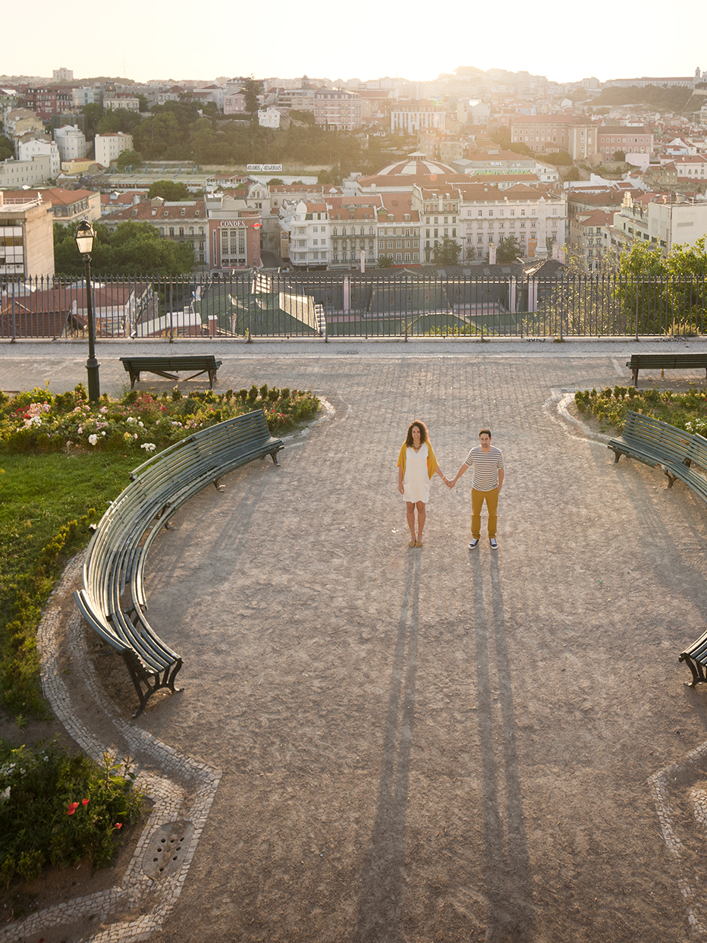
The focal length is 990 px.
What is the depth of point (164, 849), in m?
5.129
